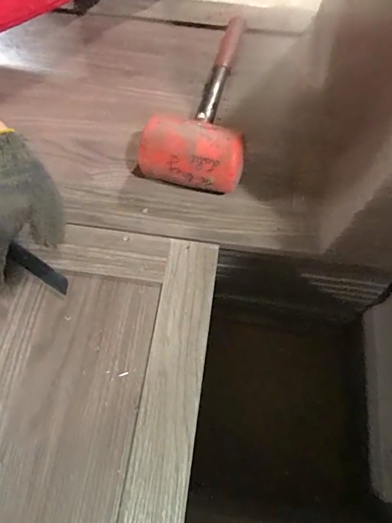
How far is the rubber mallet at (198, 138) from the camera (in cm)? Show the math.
Edges: (232, 18), (231, 191)
Real size: about 20.1 cm
Size in the image = sqrt((232 - 231)^2 + (191 - 18)^2) = 173 px
Focal length: about 390 px
Distance = focal length * real size / size in the image = 390 * 20.1 / 173 = 45.3 cm
